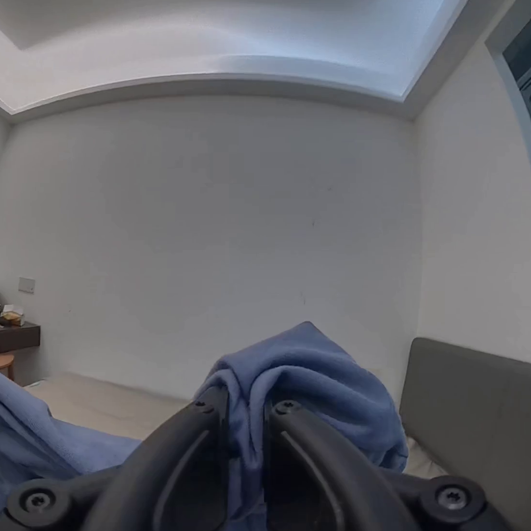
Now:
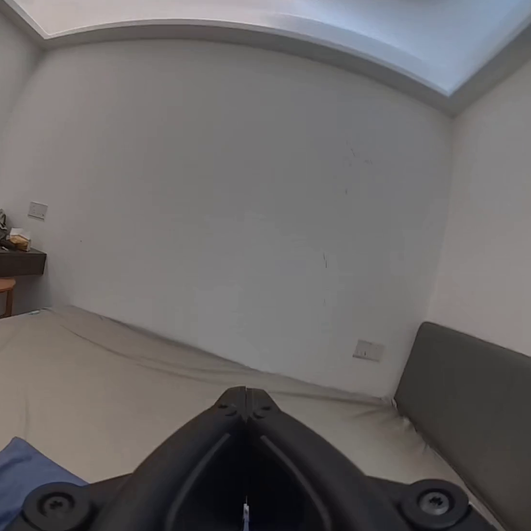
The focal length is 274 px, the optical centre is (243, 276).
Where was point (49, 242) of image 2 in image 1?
[41, 314]
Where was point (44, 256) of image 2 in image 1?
[38, 328]
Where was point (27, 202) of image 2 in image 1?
[16, 278]
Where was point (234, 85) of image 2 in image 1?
[189, 138]
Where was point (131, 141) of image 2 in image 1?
[101, 209]
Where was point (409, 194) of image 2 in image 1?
[378, 212]
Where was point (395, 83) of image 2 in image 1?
[347, 102]
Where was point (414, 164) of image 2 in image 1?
[379, 181]
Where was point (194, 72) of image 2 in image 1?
[150, 130]
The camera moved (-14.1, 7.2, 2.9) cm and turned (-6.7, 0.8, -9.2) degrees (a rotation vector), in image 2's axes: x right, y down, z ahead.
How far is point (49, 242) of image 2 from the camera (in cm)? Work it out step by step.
In image 1: (41, 314)
Lens distortion: too large to triangulate
Depth ≈ 144.8 cm
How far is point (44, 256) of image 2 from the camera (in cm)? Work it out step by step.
In image 1: (38, 328)
Lens distortion: too large to triangulate
Depth ≈ 143.5 cm
